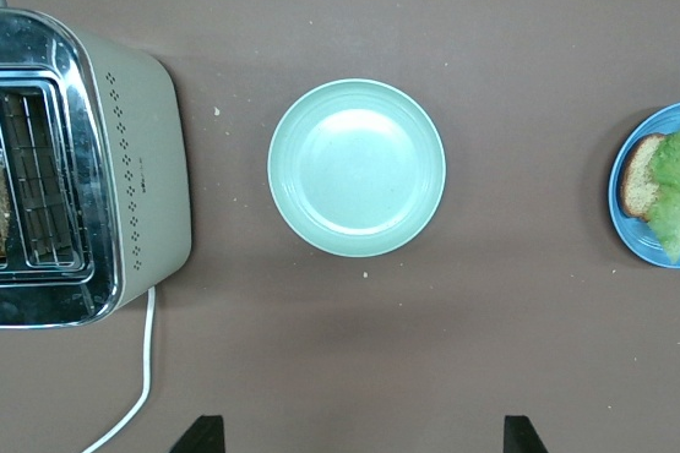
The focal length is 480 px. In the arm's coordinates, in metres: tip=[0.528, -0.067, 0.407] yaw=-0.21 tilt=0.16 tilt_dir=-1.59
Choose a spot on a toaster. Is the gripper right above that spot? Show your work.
Toaster: at (96, 205)
Where the gripper would land: (376, 215)
Error right in the picture: about -0.218 m
Error up in the picture: about 0.048 m
Picture right, in the arm's axes = (cos(yaw), sin(yaw)) = (cos(-0.21), sin(-0.21)) = (0.978, -0.208)
Picture up, in the arm's axes = (-sin(yaw), cos(yaw)) = (0.208, 0.978)
Move = error right * picture right + error up * picture up = -0.218 * (0.978, -0.208) + 0.048 * (0.208, 0.978) = (-0.203, 0.092) m
New position = tip + move = (0.528, -0.067) + (-0.203, 0.092) = (0.325, 0.025) m
Distance to move = sqrt((-0.203)^2 + 0.092^2) = 0.223 m
Lined up (within 0.02 m)? 0.223 >= 0.02, so no
